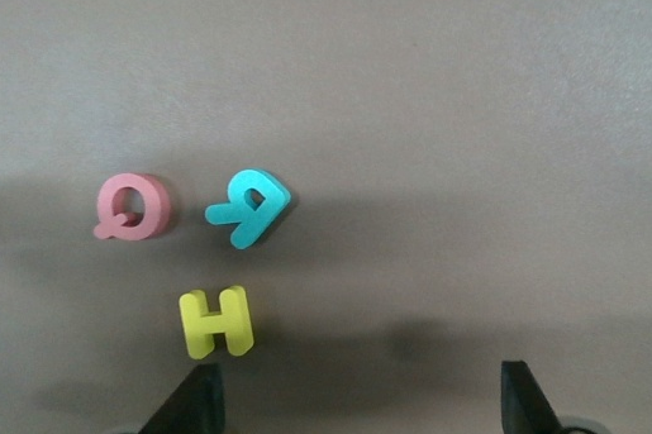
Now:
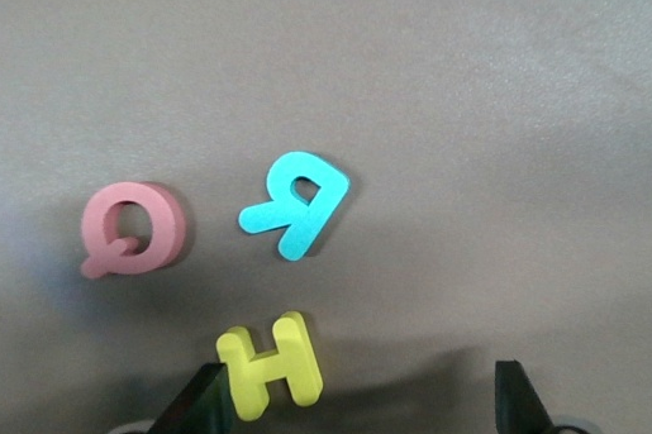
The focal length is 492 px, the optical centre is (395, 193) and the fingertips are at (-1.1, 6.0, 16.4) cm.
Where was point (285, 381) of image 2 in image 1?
[224, 335]
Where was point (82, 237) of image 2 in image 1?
[97, 208]
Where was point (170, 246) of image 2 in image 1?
[156, 224]
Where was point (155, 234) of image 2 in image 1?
[146, 214]
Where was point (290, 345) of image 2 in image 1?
[230, 310]
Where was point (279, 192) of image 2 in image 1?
[235, 198]
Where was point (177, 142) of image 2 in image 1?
[172, 148]
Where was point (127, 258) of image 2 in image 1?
[125, 228]
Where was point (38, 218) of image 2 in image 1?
[71, 188]
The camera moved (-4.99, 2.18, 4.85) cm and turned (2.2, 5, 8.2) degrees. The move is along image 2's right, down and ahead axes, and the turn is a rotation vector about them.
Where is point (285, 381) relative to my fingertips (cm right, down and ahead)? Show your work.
Same point in image 1: (224, 335)
Lens distortion: small
Without the rotation = (224, 335) rotated by (-2.2, -5, -8.2) degrees = (197, 388)
Disparity in x = 197 - 285 = -88 px
Pixels from centre = 197 - 395 = -198 px
Depth = (focal length × move right - pixels from centre × move ahead) / disparity = (492 × (-4.99) - (-198) × 4.85) / (-88) = (-2455.08 - (-960.3)) / (-88) = -1494.78 / (-88) = 17.0 cm
Right of the camera = (x - centre x) × depth / focal length = (285 - 395) × 17.0 / 492 = -3.8 cm
Down from the camera = (y - centre y) × depth / focal length = (381 - 193) × 17.0 / 492 = 6.5 cm
Offset = (right, down, depth) - fingertips = (-3.8, 6.5, 17.0) - (-1.1, 6.0, 16.4) = (-2.7, 0.5, 0.6) cm
Between the fingers? maybe
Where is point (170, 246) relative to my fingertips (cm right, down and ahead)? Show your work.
Same point in image 1: (156, 224)
Lens distortion: small
Without the rotation = (156, 224) rotated by (-2.2, -5, -8.2) degrees = (108, 284)
Disparity in x = 108 - 170 = -62 px
Pixels from centre = 108 - 395 = -287 px
Depth = (focal length × move right - pixels from centre × move ahead) / disparity = (492 × (-4.99) - (-287) × 4.85) / (-62) = (-2455.08 - (-1391.95)) / (-62) = -1063.13 / (-62) = 17.1 cm
Right of the camera = (x - centre x) × depth / focal length = (170 - 395) × 17.1 / 492 = -7.8 cm
Down from the camera = (y - centre y) × depth / focal length = (246 - 193) × 17.1 / 492 = 1.8 cm
Offset = (right, down, depth) - fingertips = (-7.8, 1.8, 17.1) - (-1.1, 6.0, 16.4) = (-6.7, -4.2, 0.7) cm
Between the fingers? no
